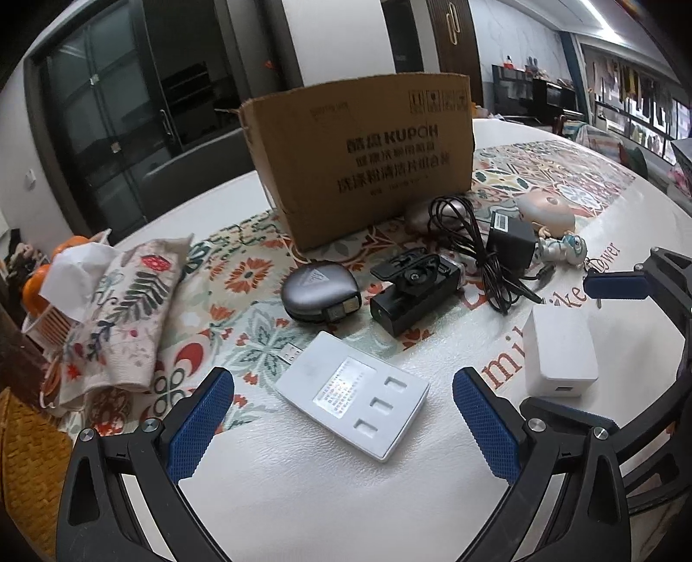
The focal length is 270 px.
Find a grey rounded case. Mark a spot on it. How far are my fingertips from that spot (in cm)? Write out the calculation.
Where the fingertips would meet: pixel (342, 363), depth ≈ 13.1 cm
Grey rounded case: pixel (319, 292), depth ≈ 17.5 cm
Ahead = object depth - fingertip depth = 17.5 - 13.1 = 4.4 cm
Right of the fingertips ≈ -1.5 cm
Down from the fingertips ≈ -3.6 cm
Total distance = √(ahead² + right² + down²) = √(4.4² + (-1.5)² + (-3.6)²) = 5.9 cm
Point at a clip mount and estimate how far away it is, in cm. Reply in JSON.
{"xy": [413, 292], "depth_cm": 15.9}
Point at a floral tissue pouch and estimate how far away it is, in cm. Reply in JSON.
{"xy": [120, 311], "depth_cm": 16.5}
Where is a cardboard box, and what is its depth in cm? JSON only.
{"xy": [363, 159], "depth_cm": 20.8}
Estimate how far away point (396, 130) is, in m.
0.200
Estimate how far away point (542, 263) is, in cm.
18.7
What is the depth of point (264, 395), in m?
0.155
